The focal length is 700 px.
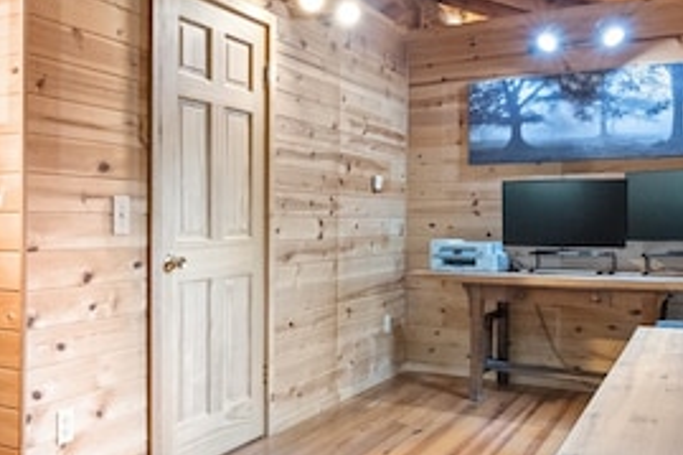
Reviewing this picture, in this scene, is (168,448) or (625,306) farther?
(625,306)

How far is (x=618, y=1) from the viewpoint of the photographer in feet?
15.4

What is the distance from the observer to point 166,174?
299 cm

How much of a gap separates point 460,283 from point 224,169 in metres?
1.95

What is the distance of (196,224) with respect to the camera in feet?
10.6

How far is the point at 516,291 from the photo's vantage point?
14.3ft

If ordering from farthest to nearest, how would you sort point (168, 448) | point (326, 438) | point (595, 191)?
point (595, 191) → point (326, 438) → point (168, 448)

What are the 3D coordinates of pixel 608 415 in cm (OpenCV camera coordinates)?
(52, 37, 142)

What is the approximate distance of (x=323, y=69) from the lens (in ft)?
13.9

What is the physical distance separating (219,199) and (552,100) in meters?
2.56

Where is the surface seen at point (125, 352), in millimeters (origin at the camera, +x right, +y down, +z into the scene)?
(-876, 500, 2782)

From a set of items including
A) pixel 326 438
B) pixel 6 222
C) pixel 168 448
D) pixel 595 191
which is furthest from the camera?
pixel 595 191

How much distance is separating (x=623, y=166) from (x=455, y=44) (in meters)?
1.45

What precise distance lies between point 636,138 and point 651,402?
3.42 m

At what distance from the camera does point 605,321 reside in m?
4.69

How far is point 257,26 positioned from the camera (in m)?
3.66

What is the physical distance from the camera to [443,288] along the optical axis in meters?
5.16

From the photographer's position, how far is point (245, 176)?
3.56m

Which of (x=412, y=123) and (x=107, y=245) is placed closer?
(x=107, y=245)

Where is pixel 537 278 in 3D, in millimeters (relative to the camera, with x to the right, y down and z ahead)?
(1121, 293, 4160)

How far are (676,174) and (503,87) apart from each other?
1.26m

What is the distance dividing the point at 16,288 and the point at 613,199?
11.6ft

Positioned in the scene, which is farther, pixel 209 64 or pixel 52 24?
pixel 209 64
